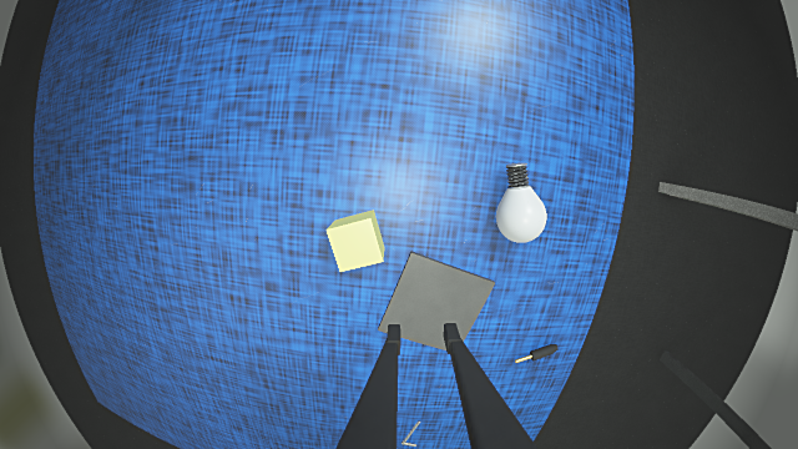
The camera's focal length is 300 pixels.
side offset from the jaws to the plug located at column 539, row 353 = 4.9 inches to the right
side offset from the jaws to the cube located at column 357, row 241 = 1.6 inches to the left
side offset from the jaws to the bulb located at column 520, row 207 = 2.8 inches to the right
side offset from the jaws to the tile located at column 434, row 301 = 0.6 inches to the right
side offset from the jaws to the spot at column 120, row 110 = 12.0 inches to the left
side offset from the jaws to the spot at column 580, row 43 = 5.8 inches to the right
